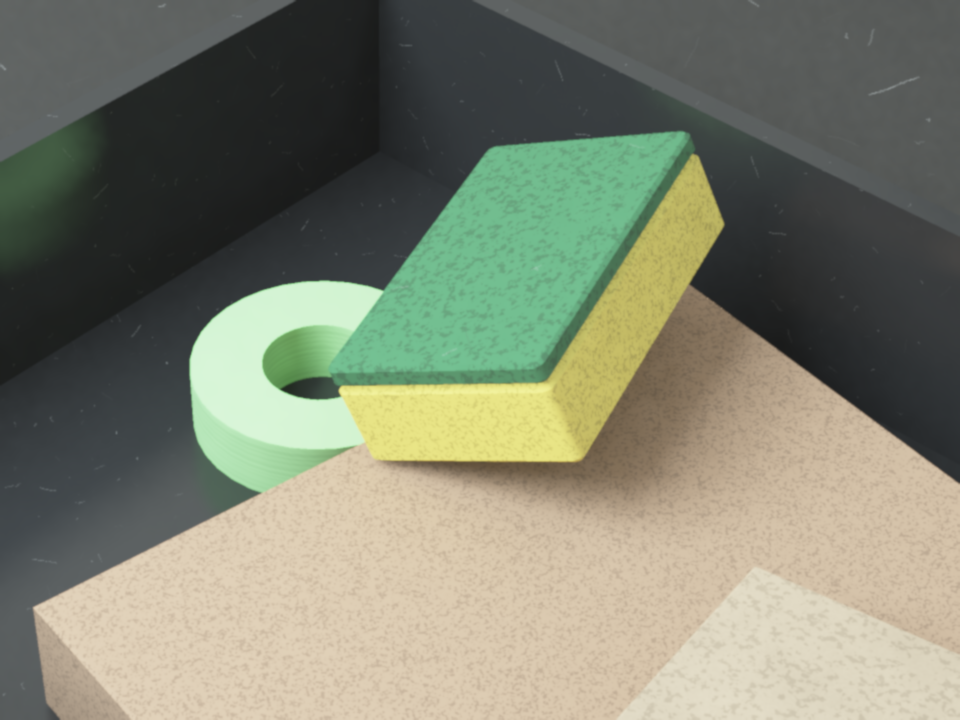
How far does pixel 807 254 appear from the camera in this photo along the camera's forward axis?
0.650m

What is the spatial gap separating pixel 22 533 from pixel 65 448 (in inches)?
1.34

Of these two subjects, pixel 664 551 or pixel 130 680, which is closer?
pixel 130 680

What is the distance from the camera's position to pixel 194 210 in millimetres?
697

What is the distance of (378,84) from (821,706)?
0.312 m

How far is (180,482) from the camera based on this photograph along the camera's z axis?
637 millimetres

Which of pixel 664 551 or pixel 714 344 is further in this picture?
pixel 714 344

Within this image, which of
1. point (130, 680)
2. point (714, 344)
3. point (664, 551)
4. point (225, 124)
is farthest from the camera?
point (225, 124)

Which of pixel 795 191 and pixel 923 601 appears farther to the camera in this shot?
pixel 795 191

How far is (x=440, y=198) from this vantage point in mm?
738

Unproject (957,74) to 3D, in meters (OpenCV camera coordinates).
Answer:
(0.163, -0.097, 0.804)

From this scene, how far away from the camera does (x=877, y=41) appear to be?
2.688 ft

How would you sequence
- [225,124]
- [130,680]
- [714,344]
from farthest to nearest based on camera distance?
[225,124], [714,344], [130,680]

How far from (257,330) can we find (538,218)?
100mm

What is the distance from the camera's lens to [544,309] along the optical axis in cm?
56.2

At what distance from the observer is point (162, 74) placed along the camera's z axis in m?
0.659

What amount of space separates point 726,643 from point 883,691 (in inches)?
1.36

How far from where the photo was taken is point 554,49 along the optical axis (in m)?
0.678

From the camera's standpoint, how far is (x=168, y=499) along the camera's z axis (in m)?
0.632

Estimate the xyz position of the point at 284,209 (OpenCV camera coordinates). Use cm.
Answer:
(-6.1, -4.7, 73.1)

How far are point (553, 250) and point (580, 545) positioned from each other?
7.3 cm

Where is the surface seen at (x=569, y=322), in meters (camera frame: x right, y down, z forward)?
(0.021, -0.009, 0.555)

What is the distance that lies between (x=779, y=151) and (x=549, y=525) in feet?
0.429
